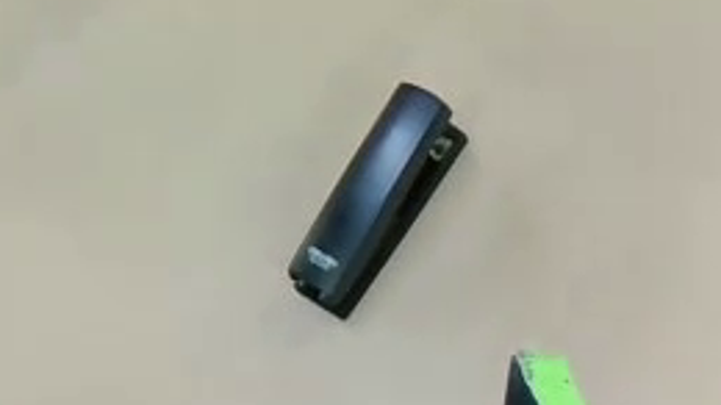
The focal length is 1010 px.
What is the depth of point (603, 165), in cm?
50.1
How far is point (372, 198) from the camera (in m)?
0.48
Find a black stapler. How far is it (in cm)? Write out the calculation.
Pixel: (378, 195)
Endpoints: (313, 303), (439, 101)
Size in the image = √((439 − 313)² + (303 − 101)²) = 238 px
Physical size ≈ 11.7 cm
Depth = focal length × physical size / size in the image = 1010 × 11.7 / 238 = 49.7 cm
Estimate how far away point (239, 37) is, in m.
0.61
